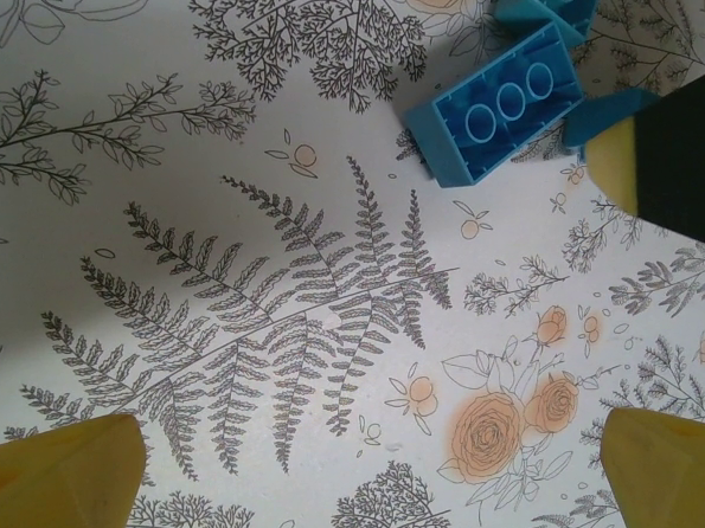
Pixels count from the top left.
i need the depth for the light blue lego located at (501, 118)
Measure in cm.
16.2
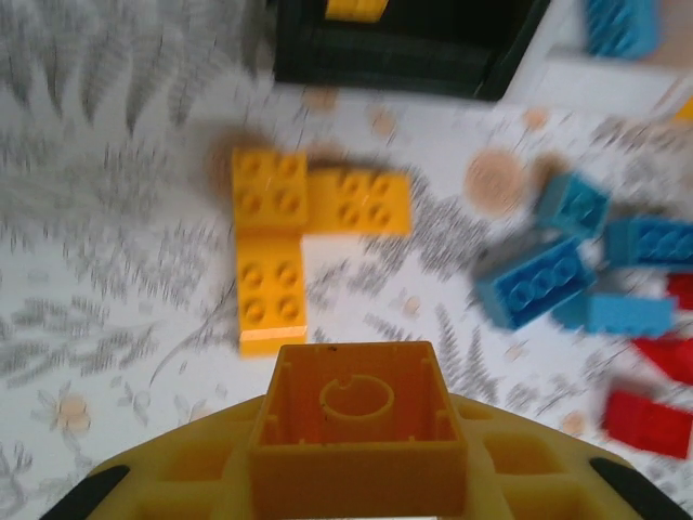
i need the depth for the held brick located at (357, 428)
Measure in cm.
8.4
